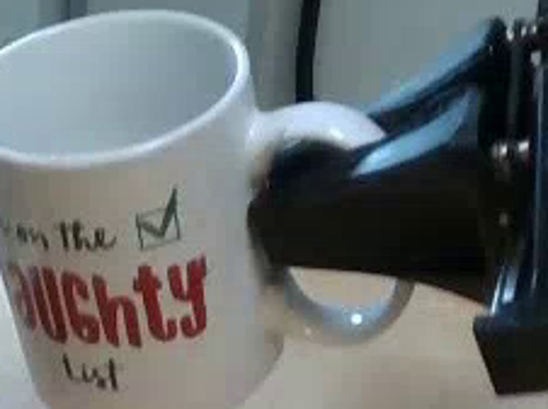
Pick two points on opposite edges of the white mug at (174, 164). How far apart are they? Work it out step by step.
Actual size: about 11.6 cm
Edge pixels: (130, 11), (243, 399)
Size in pixels = sqrt((243 - 130)^2 + (399 - 11)^2) = 404 px
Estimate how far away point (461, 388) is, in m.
0.564
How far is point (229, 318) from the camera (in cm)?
40.0
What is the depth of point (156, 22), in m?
0.418
